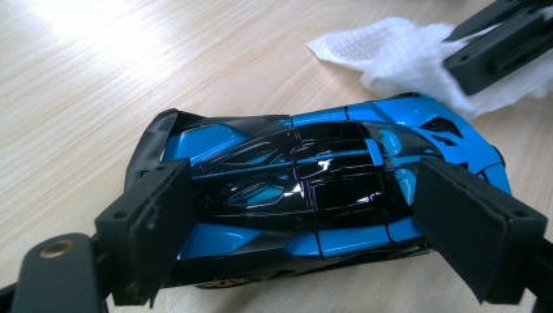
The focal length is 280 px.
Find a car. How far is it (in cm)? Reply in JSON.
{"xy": [304, 178], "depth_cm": 9.9}
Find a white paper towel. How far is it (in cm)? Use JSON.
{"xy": [393, 48], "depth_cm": 14.8}
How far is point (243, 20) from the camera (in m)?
0.204
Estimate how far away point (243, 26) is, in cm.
20.0
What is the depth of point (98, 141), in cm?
15.1
